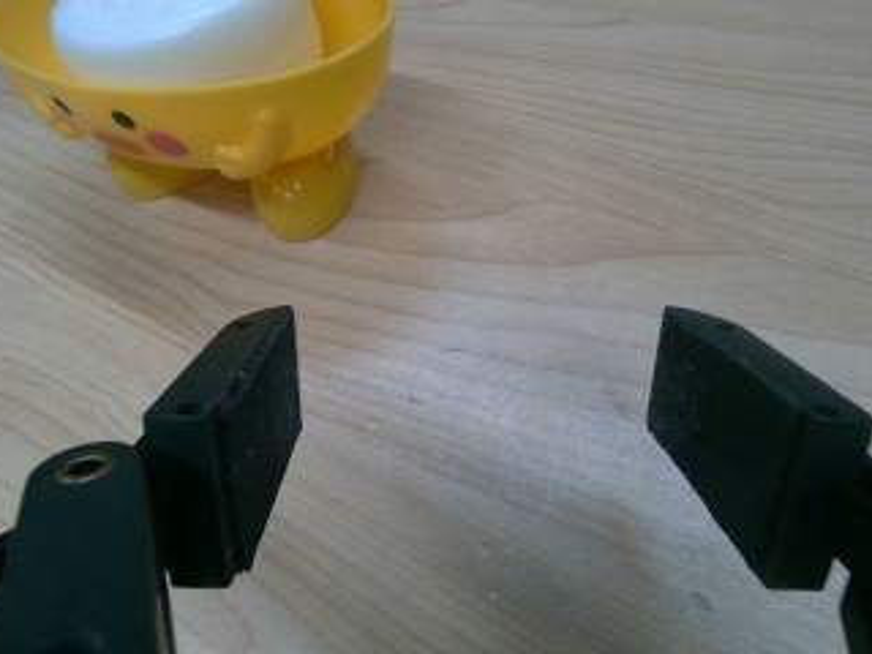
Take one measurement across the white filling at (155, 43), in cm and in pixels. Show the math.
Actual size ≈ 6.2 cm
Edge pixels: (55, 43), (317, 43)
Size in pixels = 317 - 55 = 262 px
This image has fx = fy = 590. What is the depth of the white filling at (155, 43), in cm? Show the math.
Depth = focal length × actual size / size in pixels = 590 × 6.2 / 262 = 14.0 cm
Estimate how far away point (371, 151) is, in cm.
19.4
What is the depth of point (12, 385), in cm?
16.2
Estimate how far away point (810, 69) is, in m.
0.19
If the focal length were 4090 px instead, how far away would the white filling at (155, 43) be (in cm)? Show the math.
Depth = focal length × actual size / size in pixels = 4090 × 6.2 / 262 = 96.8 cm
